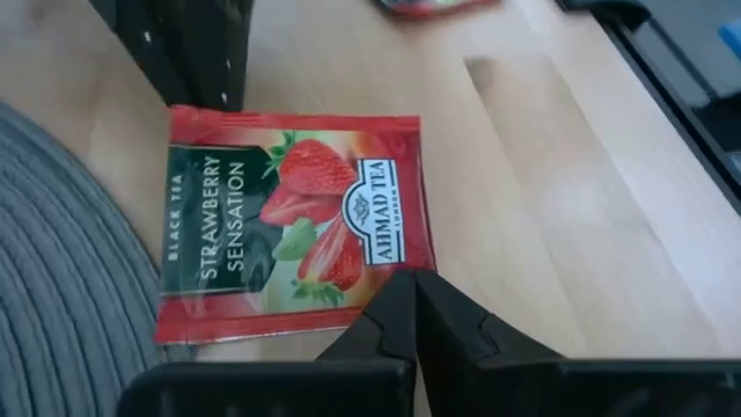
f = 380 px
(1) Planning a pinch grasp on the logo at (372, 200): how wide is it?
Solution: 17mm
